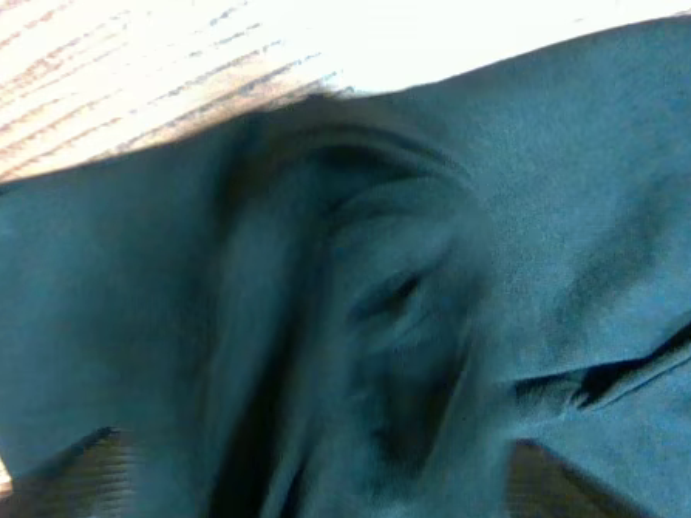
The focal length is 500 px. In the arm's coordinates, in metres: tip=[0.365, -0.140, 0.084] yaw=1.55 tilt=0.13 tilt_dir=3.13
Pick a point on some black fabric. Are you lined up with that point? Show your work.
Black fabric: pixel (360, 286)
Spot straight below the gripper: (318, 303)
Gap right in the picture ≈ 0.015 m
Gap up in the picture ≈ 0.006 m
Picture right, in the arm's axes = (cos(yaw), sin(yaw)) = (cos(1.55), sin(1.55)) = (0.021, 1.000)
Picture up, in the arm's axes = (-sin(yaw), cos(yaw)) = (-1.000, 0.021)
Move = gap right × picture right + gap up × picture up = 0.015 × (0.021, 1.000) + 0.006 × (-1.000, 0.021) = (-0.006, 0.015) m
Goal = tip + move = (0.365, -0.140) + (-0.006, 0.015) = (0.359, -0.125) m
Distance to move = √((-0.006)² + 0.015²) = 0.016 m
Lined up (within 0.02 m)? 0.016 < 0.02, so yes
